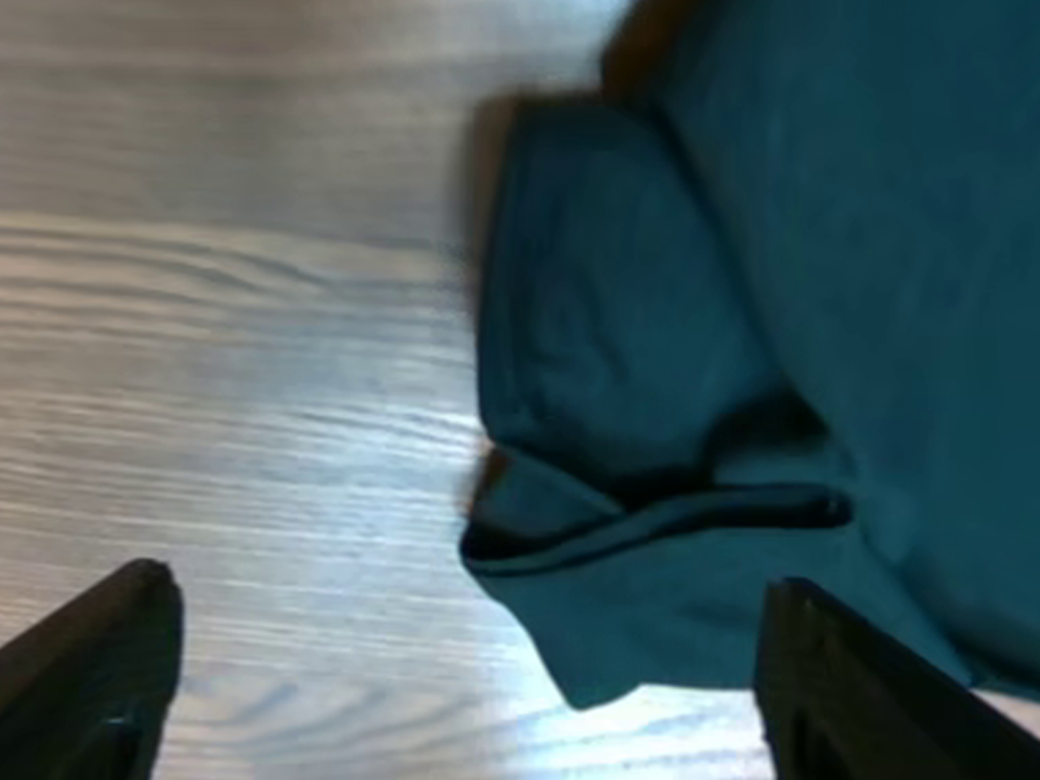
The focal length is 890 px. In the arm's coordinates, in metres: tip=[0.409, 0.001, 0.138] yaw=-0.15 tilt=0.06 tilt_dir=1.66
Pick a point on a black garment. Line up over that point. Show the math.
Black garment: at (915, 324)
Where the gripper would land: (482, 207)
Gap right in the image ≈ 0.118 m
Gap up in the image ≈ -0.031 m
Image right, in the arm's axes = (cos(yaw), sin(yaw)) = (cos(-0.15), sin(-0.15)) = (0.989, -0.149)
Image up, in the arm's axes = (-sin(yaw), cos(yaw)) = (0.149, 0.989)
Move = gap right · image right + gap up · image up = 0.118 · (0.989, -0.149) + (-0.031) · (0.149, 0.989) = (0.112, -0.048) m
Goal = tip + move = (0.409, 0.001) + (0.112, -0.048) = (0.521, -0.047) m
Distance to move = √(0.112² + (-0.048)²) = 0.122 m
Lined up before moving (within 0.02 m)? 0.122 ≥ 0.02, so no
